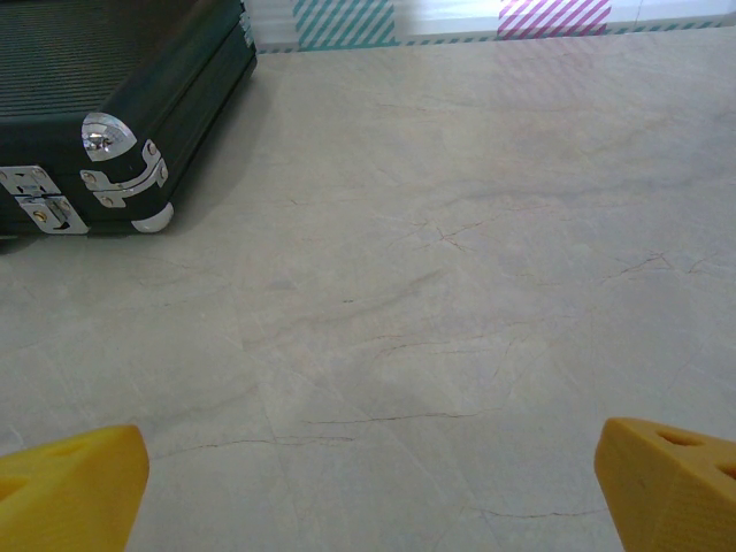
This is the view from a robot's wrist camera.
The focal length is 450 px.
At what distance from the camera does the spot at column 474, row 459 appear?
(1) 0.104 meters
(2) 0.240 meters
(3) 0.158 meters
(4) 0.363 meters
3
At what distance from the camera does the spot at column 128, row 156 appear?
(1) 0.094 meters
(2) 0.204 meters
2
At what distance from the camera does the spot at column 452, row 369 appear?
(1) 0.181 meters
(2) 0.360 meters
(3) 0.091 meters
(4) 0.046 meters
1
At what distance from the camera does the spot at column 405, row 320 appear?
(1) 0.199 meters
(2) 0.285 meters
1
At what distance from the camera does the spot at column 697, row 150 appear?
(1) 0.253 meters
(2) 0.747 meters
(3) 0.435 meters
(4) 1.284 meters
1
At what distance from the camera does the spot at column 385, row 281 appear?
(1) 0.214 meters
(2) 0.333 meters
1
